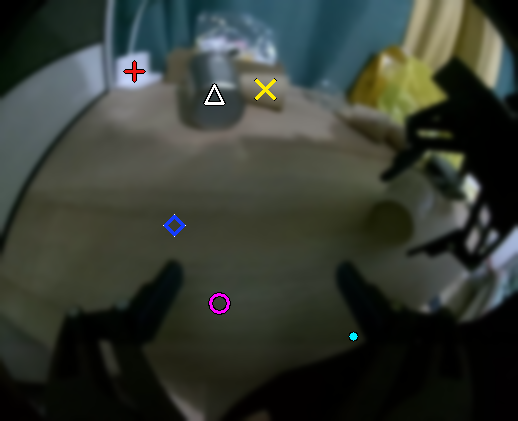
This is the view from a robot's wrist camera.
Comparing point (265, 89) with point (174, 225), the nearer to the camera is point (174, 225).
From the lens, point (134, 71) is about 0.294 meters away.
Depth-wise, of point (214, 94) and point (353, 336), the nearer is point (353, 336).
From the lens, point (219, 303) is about 0.119 meters away.
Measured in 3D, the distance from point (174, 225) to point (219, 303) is 0.070 meters.
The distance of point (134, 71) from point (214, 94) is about 0.300 meters.
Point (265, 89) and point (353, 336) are 0.345 meters apart.
